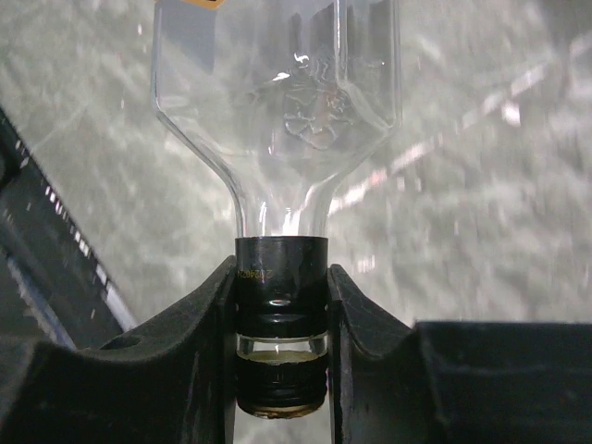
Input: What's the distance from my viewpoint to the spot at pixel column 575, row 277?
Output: 0.190 m
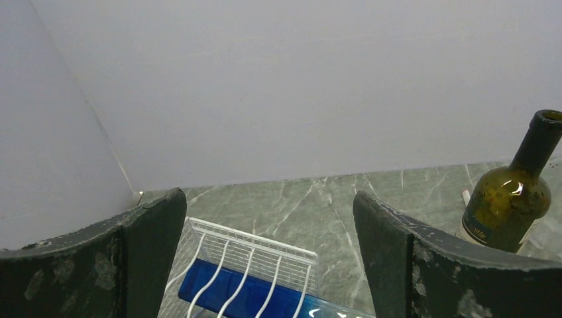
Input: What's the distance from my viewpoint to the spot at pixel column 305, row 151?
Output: 0.653 m
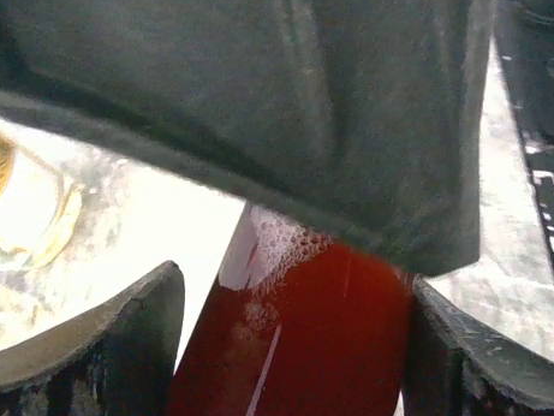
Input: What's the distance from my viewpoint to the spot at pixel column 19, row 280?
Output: 0.398 m
